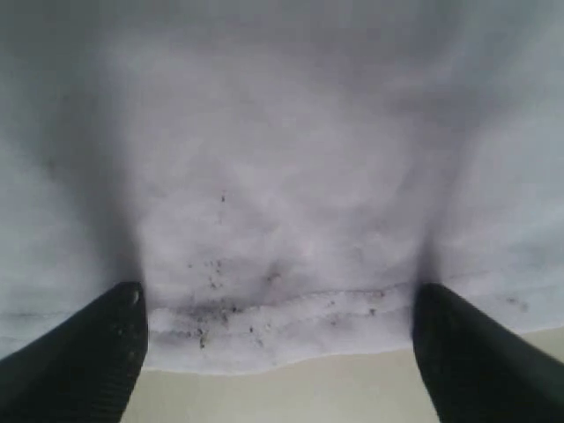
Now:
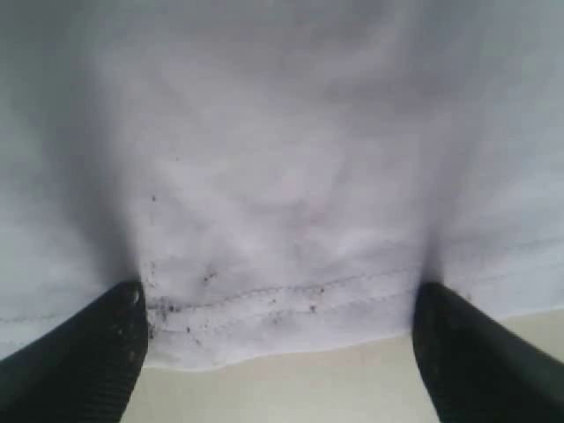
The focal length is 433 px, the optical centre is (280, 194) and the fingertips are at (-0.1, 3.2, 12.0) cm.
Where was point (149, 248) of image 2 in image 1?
[215, 247]
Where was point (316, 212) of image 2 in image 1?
[380, 218]
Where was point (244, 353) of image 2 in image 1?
[303, 354]
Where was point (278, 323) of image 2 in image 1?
[336, 325]
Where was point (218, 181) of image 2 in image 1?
[287, 183]
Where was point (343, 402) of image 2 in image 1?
[391, 404]
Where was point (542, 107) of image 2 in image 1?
out of view
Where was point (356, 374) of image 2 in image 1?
[407, 377]
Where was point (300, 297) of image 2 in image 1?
[360, 300]
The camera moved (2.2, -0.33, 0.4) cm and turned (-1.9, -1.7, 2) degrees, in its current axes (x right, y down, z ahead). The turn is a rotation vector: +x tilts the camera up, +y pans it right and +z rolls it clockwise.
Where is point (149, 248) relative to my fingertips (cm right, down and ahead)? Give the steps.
Same point in image 1: (215, 247)
Lens distortion: small
With the camera's turn undone = (215, 247) rotated by (1.9, 1.7, -2) degrees = (230, 234)
Disparity in x = 230 − 149 = 81 px
Pixels from centre = 230 − 280 = -50 px
Depth = (focal length × move right − pixels from centre × move ahead) / disparity = (433 × 2.2 − (-50) × 0.4) / 81 = (952.6 − (-20)) / 81 = 972.6 / 81 = 12.0 cm
Right of the camera = (x − centre x) × depth / focal length = (149 − 280) × 12.0 / 433 = -3.6 cm
Down from the camera = (y − centre y) × depth / focal length = (248 − 194) × 12.0 / 433 = 1.5 cm
Offset = (right, down, depth) − fingertips = (-3.6, 1.5, 12.0) − (-0.1, 3.2, 12.0) = (-3.5, -1.7, 0.0) cm
Between the fingers? maybe
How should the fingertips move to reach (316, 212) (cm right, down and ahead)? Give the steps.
Same point in image 1: (380, 218)
Lens distortion: small
With the camera's turn undone = (380, 218) rotated by (1.9, 1.7, -2) degrees = (394, 200)
Disparity in x = 394 − 316 = 78 px
Pixels from centre = 394 − 280 = 114 px
Depth = (focal length × move right − pixels from centre × move ahead) / disparity = (433 × 2.2 − 114 × 0.4) / 78 = (952.6 − 45.6) / 78 = 907 / 78 = 11.6 cm
Right of the camera = (x − centre x) × depth / focal length = (316 − 280) × 11.6 / 433 = 1.0 cm
Down from the camera = (y − centre y) × depth / focal length = (212 − 194) × 11.6 / 433 = 0.5 cm
Offset = (right, down, depth) − fingertips = (1.0, 0.5, 11.6) − (-0.1, 3.2, 12.0) = (1.1, -2.7, -0.4) cm
Between the fingers? no
